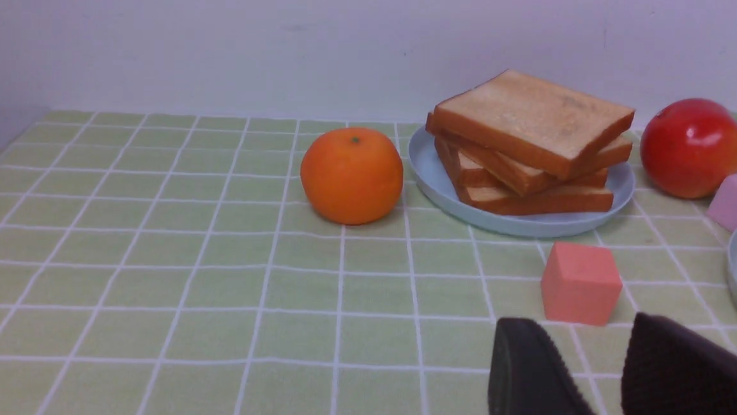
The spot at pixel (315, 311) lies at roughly 35cm from the camera.
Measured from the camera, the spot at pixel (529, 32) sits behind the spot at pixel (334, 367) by 23cm.
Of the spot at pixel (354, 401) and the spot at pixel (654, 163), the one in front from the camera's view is the spot at pixel (354, 401).
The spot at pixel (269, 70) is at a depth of 56cm.
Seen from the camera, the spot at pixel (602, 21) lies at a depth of 54cm.
